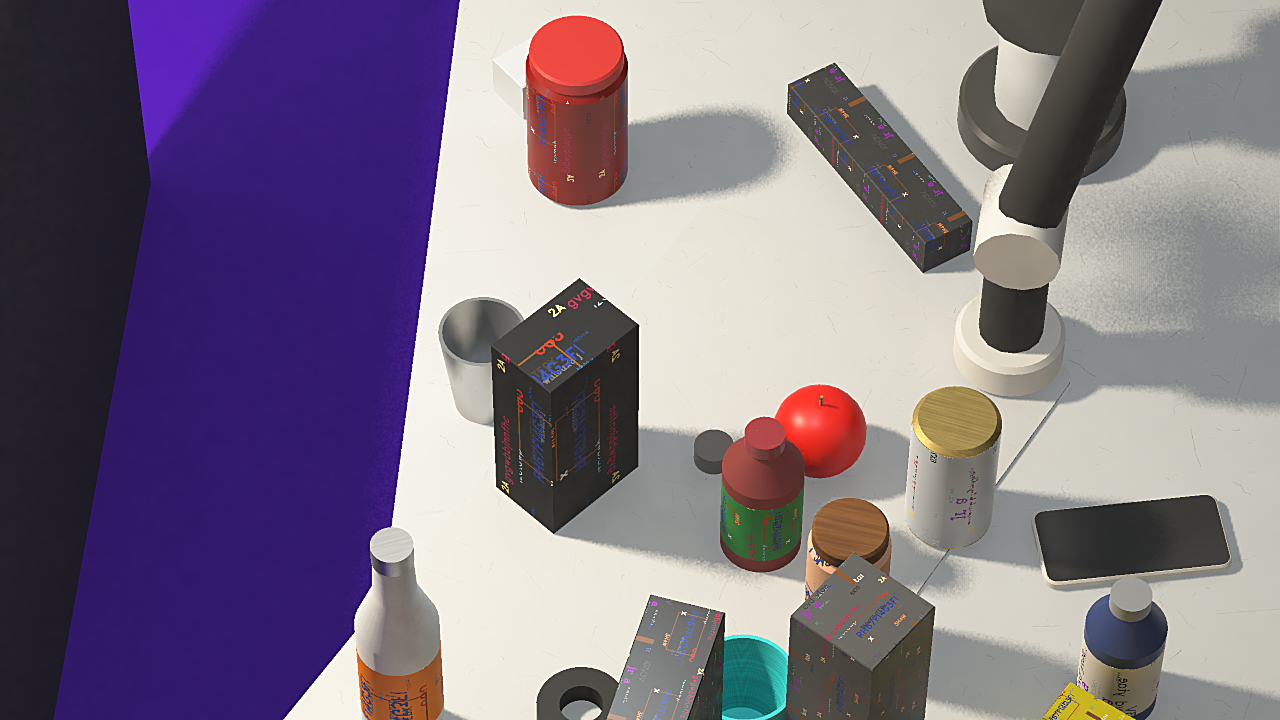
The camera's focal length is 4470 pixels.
Distance between point (770, 558) and the phone located at (1131, 541) please -> The actual distance between point (770, 558) and the phone located at (1131, 541) is close to 0.3 metres.
For this image, determine the depth of the cap located at (711, 450). -> As far as I can tell, the cap located at (711, 450) is 3.4 metres from the camera.
Camera-to-bottle located at (1124, 648) range? -> The bottle located at (1124, 648) sits 3.2 metres from the camera.
The phone located at (1131, 541) further away than point (233, 183)? Return a boolean. -> false
what depth is point (723, 102) at -> Point (723, 102) is at a depth of 3.6 metres.
please estimate depth for point (818, 152) -> In this image, the depth of point (818, 152) is roughly 3.6 metres.
